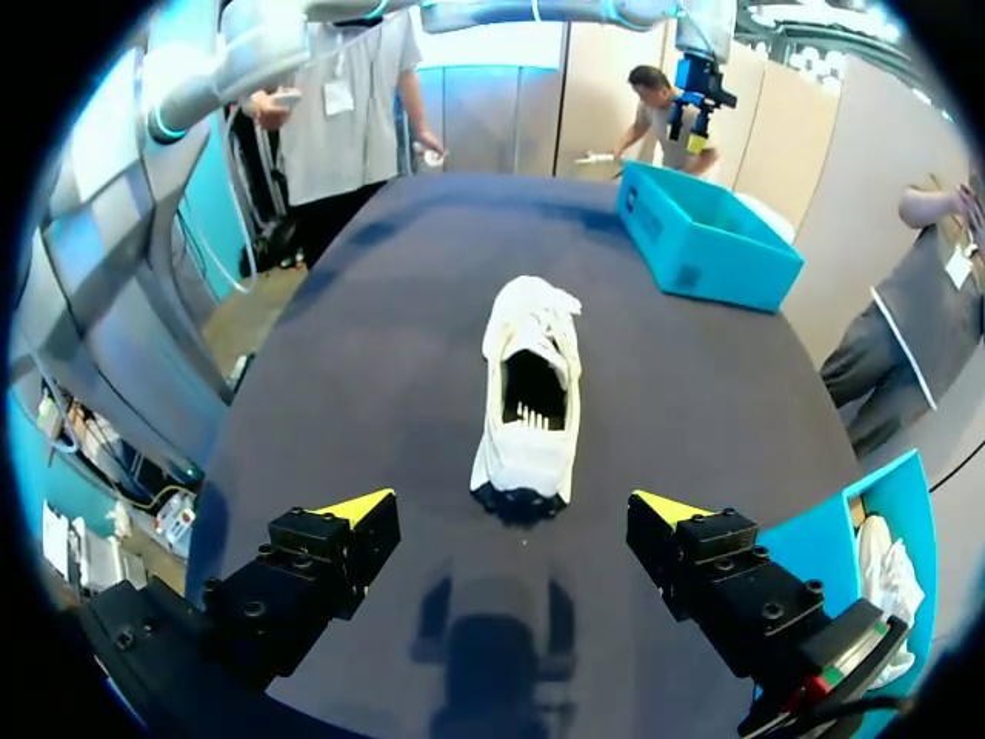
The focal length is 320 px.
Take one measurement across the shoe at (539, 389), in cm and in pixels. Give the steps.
Physical size ≈ 7.5 cm
Edge pixels: (488, 385), (579, 393)
Apparent size = √((579 - 488)² + (393 - 385)²) = 91 px
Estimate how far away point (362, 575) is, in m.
0.082
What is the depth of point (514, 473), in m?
0.214
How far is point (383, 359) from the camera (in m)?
0.382
